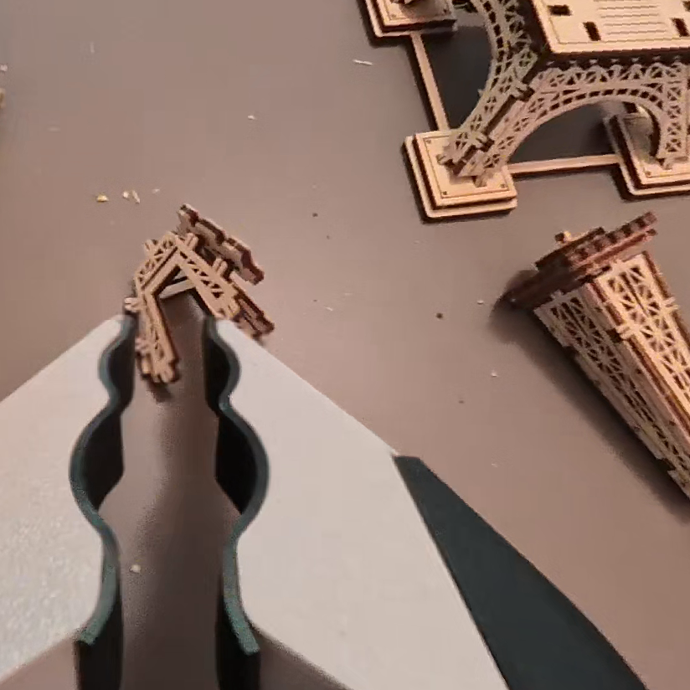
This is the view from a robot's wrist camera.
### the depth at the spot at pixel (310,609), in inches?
2.8 inches

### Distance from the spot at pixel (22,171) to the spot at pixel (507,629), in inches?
6.0 inches

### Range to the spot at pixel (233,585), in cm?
7.3 centimetres

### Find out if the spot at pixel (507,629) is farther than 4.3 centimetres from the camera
Yep

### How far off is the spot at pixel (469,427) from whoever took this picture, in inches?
7.0 inches

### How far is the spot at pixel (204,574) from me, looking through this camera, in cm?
14.4 centimetres

